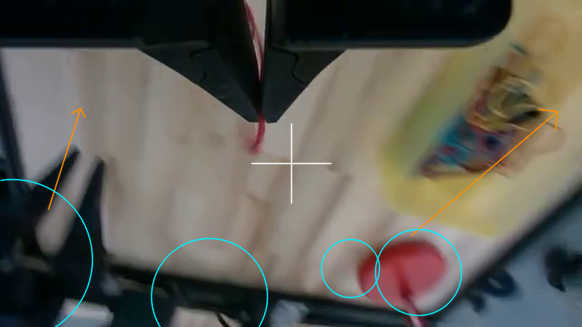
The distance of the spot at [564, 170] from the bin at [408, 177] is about 20.7 cm.
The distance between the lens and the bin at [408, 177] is 38.8 cm.
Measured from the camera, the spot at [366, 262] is 48.8 cm away.
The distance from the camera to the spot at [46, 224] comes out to 42.3 cm.
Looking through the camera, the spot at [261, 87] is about 8.4 cm away.
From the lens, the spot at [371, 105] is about 33.5 cm away.
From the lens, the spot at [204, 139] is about 35.2 cm away.
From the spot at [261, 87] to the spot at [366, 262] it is 46.7 cm.
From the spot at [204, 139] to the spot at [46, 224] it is 28.6 cm.
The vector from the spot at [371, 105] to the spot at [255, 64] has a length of 26.4 cm.
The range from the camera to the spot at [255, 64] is 9.5 cm.
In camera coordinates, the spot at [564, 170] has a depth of 38.6 cm.
